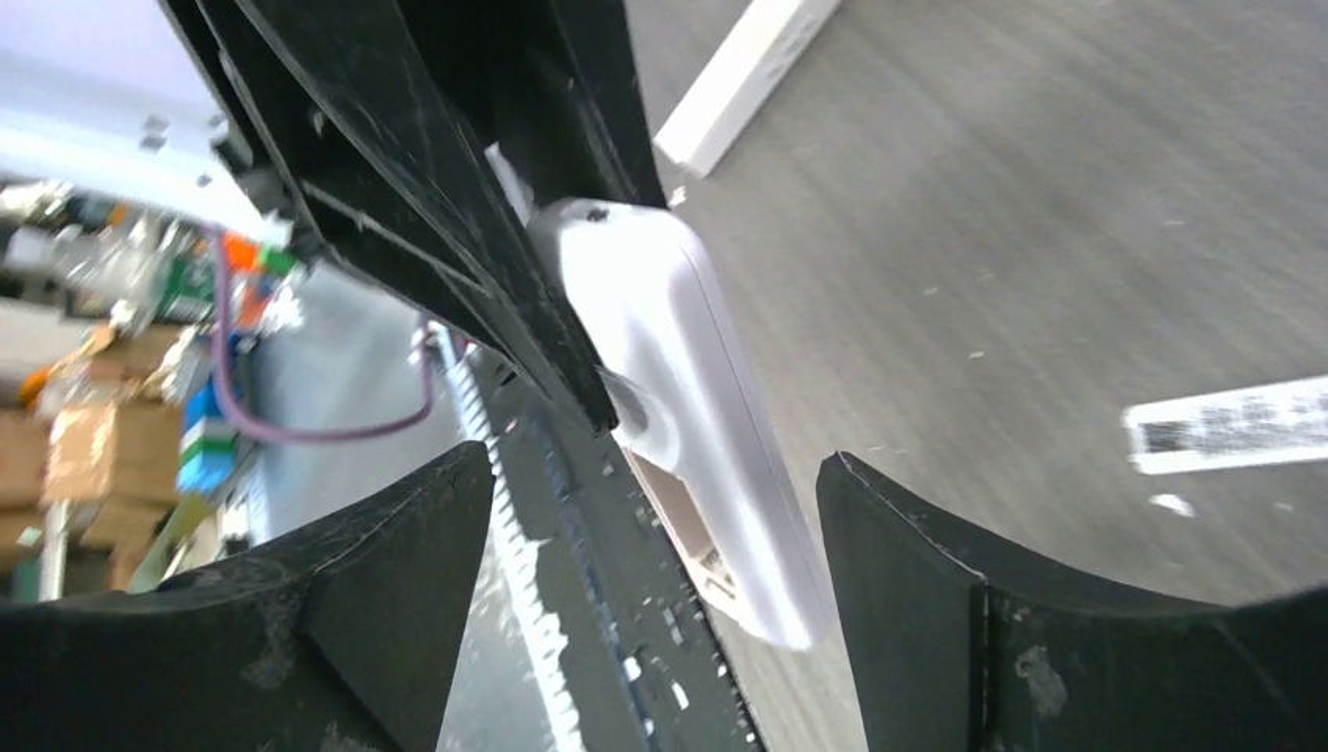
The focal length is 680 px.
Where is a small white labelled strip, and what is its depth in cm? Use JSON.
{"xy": [1252, 426], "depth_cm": 21.1}
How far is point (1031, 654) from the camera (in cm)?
6.1
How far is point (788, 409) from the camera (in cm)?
32.6
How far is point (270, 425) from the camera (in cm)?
74.5
